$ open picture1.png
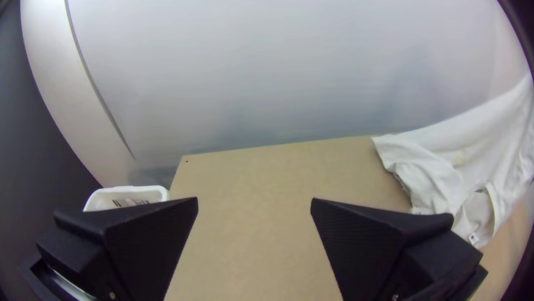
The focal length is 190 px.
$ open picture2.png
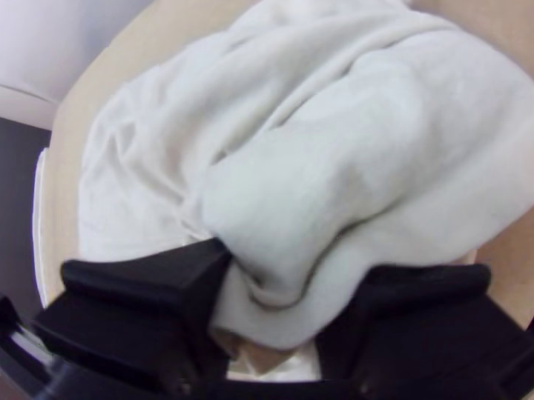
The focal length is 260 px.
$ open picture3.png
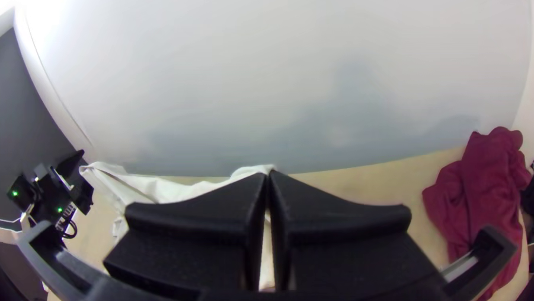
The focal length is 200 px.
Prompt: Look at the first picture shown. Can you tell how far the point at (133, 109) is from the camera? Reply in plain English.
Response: In camera coordinates, the point at (133, 109) has a depth of 605 millimeters.

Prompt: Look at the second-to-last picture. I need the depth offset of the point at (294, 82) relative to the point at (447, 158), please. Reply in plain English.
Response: Compared with the point at (447, 158), the point at (294, 82) is farther from the lens by 25 millimeters.

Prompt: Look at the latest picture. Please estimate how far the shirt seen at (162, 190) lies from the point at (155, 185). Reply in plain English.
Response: The real-world distance between the shirt seen at (162, 190) and the point at (155, 185) is approximately 25 millimeters.

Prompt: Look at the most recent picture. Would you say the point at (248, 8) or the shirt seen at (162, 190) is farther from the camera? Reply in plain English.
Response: Out of the point at (248, 8) and the shirt seen at (162, 190), the one further from the camera is the shirt seen at (162, 190).

